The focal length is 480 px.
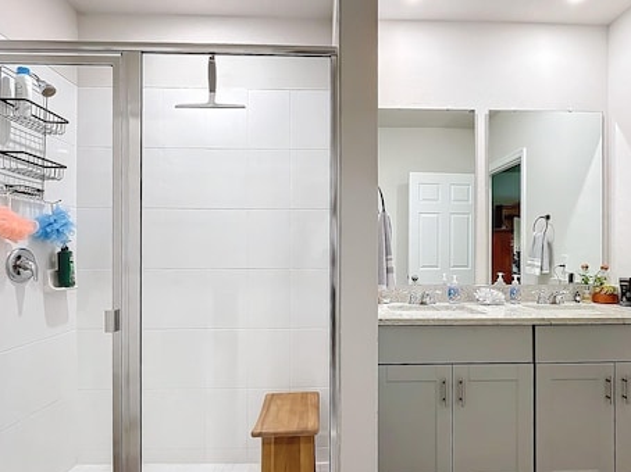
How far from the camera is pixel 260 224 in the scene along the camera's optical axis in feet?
5.97

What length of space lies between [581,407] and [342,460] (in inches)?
50.3

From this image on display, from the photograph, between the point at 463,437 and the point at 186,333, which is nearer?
the point at 186,333

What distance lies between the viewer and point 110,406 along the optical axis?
172 cm

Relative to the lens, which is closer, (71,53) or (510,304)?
(71,53)

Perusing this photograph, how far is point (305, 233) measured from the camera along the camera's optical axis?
5.92 ft

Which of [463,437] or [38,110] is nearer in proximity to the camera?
[38,110]

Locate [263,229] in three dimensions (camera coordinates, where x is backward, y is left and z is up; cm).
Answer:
(-182, 19, 2)

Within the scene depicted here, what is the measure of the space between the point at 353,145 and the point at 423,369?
1128mm

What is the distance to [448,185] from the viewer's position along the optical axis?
9.14 ft

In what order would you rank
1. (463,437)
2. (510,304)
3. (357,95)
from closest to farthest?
(357,95)
(463,437)
(510,304)

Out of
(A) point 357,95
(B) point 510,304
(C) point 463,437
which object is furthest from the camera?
(B) point 510,304

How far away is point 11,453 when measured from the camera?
175 cm

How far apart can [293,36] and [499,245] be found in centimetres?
170

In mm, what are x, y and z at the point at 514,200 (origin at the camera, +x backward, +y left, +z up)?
(-2782, -1176, 206)

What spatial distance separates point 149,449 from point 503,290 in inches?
81.0

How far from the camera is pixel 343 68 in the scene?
1658 millimetres

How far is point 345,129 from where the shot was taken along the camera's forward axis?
164cm

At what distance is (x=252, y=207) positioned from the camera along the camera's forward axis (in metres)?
1.82

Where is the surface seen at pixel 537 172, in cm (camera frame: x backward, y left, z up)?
(-280, -132, 37)

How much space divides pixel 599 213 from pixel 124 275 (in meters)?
2.65

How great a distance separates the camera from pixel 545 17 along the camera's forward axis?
9.12 feet

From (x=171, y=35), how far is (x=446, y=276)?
2.10m
